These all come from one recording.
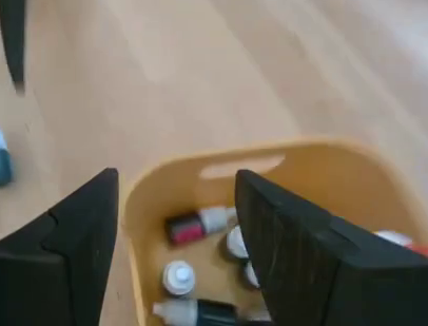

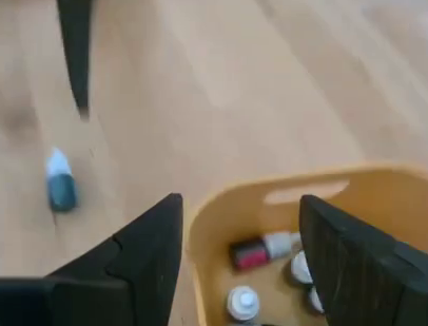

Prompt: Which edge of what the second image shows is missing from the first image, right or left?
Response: Left

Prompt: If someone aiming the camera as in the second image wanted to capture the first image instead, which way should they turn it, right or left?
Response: Right

